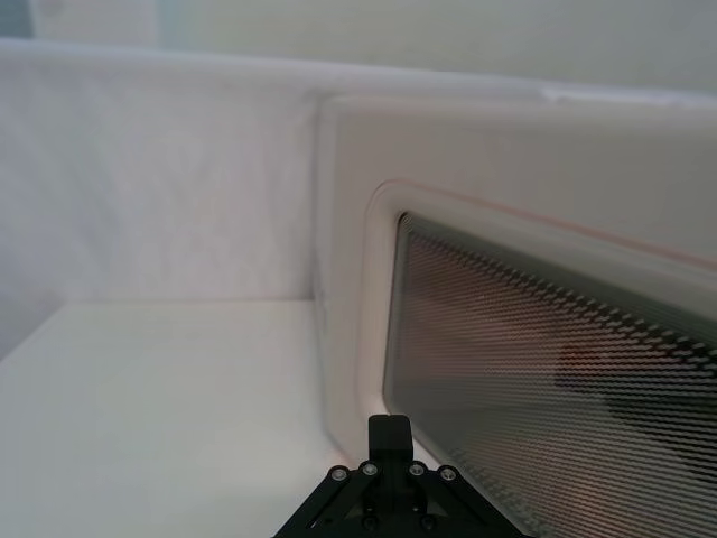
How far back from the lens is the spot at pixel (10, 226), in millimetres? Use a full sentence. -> In camera coordinates, the spot at pixel (10, 226) has a depth of 505 mm.
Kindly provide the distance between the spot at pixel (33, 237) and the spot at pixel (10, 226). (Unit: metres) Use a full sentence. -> The distance separating the spot at pixel (33, 237) and the spot at pixel (10, 226) is roughly 0.024 m.
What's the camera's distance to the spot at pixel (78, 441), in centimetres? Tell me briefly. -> The spot at pixel (78, 441) sits 33.5 cm from the camera.
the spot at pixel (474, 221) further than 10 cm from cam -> yes
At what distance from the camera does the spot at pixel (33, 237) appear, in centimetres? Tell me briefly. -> The spot at pixel (33, 237) sits 51.4 cm from the camera.
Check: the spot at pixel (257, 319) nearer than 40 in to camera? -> yes
